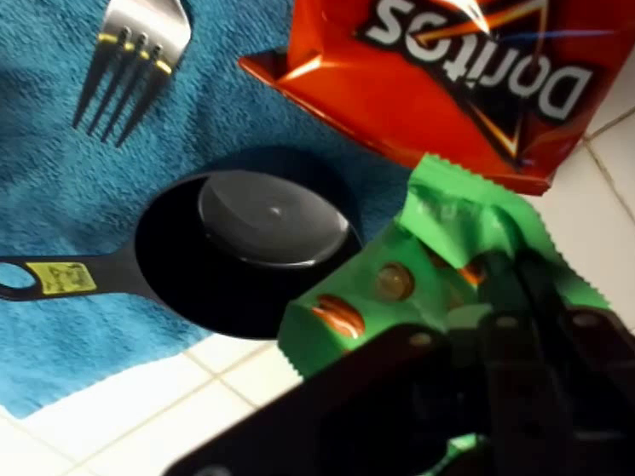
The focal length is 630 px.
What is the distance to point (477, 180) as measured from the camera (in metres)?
0.160

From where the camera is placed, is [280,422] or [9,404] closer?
[280,422]

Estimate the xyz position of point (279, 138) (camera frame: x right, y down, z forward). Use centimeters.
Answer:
(-1.6, -4.2, 26.6)

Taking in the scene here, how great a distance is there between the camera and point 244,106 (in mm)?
262

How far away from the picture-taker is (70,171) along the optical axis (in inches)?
11.05

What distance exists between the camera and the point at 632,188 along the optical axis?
263 millimetres

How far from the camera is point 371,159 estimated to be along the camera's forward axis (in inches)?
10.40

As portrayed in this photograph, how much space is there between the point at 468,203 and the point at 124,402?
0.265m

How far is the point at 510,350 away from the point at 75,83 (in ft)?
0.695

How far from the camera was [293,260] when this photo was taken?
0.973 feet

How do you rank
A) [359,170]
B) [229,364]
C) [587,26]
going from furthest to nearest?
[229,364], [359,170], [587,26]

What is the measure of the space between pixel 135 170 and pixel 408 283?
0.504 ft

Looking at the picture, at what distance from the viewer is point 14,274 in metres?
0.305

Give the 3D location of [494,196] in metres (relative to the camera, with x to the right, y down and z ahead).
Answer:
(0.046, -0.011, 0.158)

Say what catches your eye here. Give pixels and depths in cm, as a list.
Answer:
- towel (21, 189): 28.8 cm
- Doritos (464, 36): 19.3 cm

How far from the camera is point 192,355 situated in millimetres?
339

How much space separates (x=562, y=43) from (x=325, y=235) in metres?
0.134
